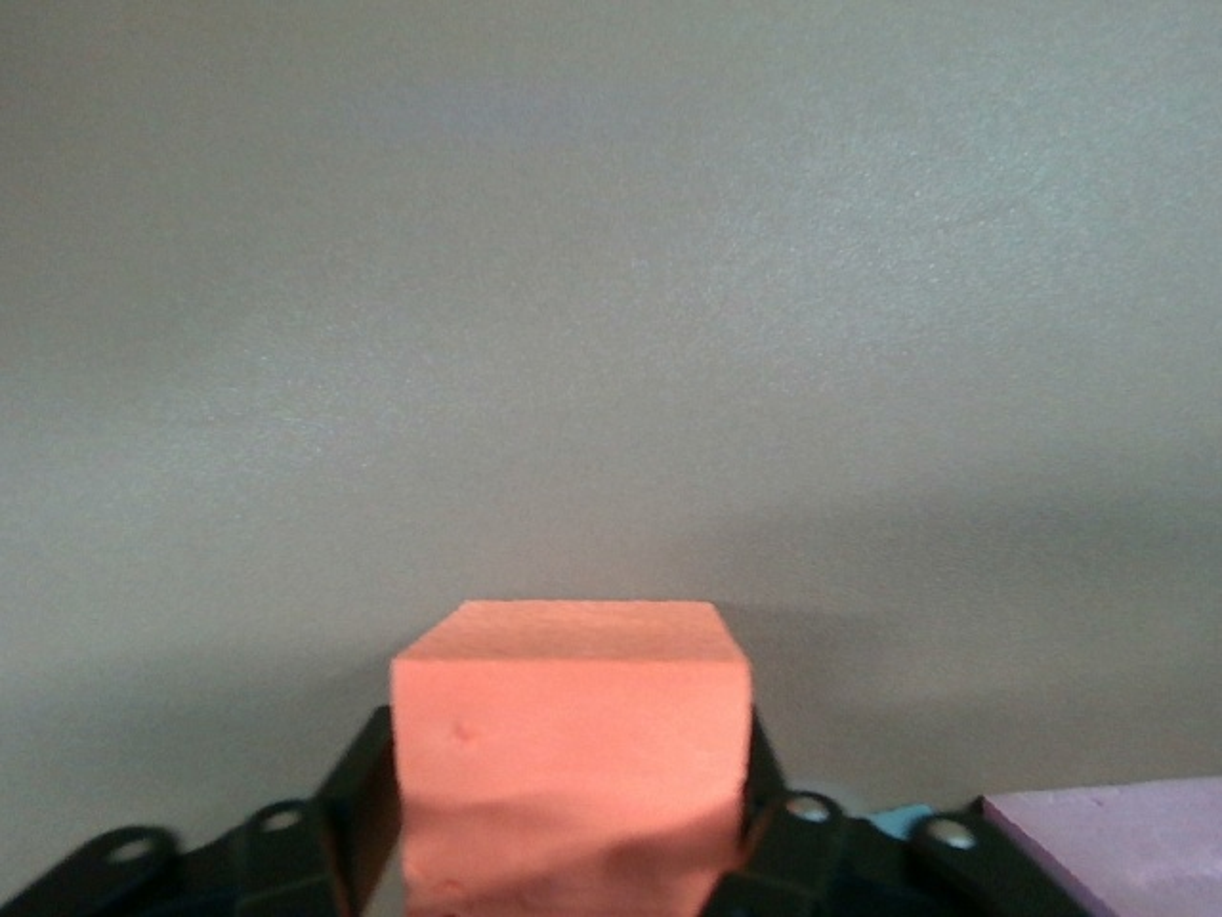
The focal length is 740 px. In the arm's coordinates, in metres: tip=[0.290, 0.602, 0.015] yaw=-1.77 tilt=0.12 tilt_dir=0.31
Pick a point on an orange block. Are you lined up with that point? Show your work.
Orange block: pixel (568, 736)
Where the gripper would land: (567, 730)
Error right in the picture ≈ 0.004 m
Error up in the picture ≈ 0.012 m
Picture right, in the arm's axes = (cos(yaw), sin(yaw)) = (cos(-1.77), sin(-1.77)) = (-0.198, -0.980)
Picture up, in the arm's axes = (-sin(yaw), cos(yaw)) = (0.980, -0.198)
Move = error right × picture right + error up × picture up = 0.004 × (-0.198, -0.980) + 0.012 × (0.980, -0.198) = (0.011, -0.006) m
Goal = tip + move = (0.290, 0.602) + (0.011, -0.006) = (0.301, 0.596) m
Distance to move = √(0.011² + (-0.006)²) = 0.013 m
Lined up (within 0.02 m)? 0.013 < 0.02, so yes
